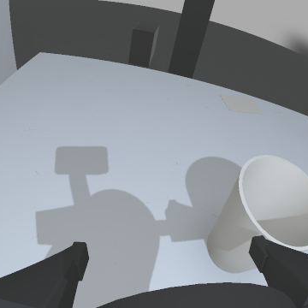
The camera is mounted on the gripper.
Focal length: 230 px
In gripper-forward terms, how far away is the cup at (273,209) from the tips? No need to be exact.
about 4 inches
do i go right to grab the cup at (273,209)? (yes/no)
yes
